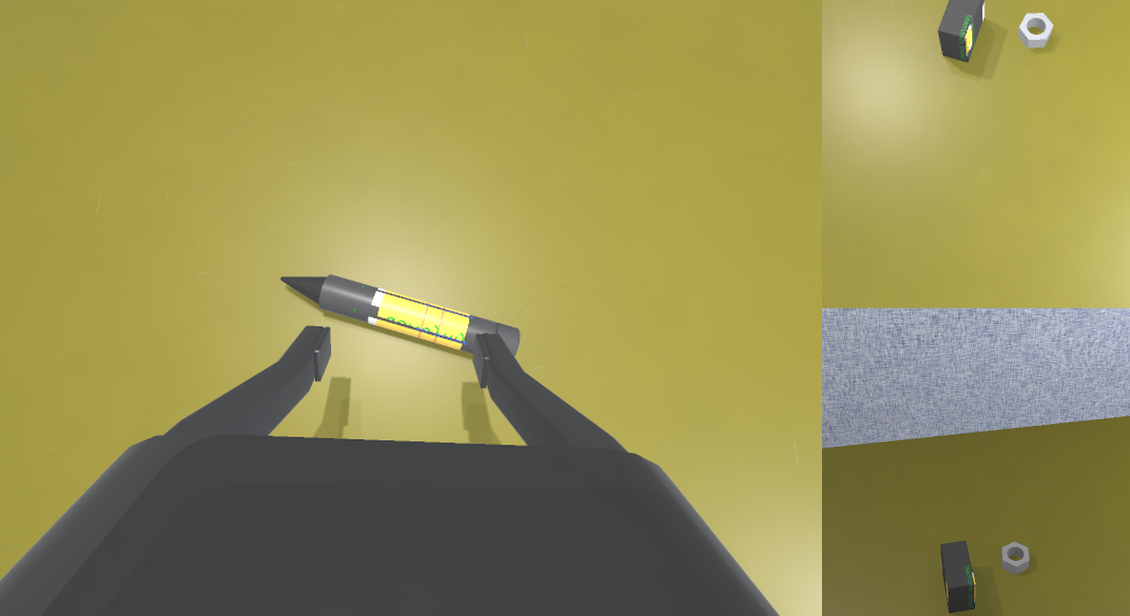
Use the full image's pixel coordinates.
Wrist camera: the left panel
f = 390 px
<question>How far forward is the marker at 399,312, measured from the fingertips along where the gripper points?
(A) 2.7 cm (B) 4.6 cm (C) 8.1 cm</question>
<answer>(B)</answer>
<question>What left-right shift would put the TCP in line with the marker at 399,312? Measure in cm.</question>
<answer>left 0.2 cm</answer>
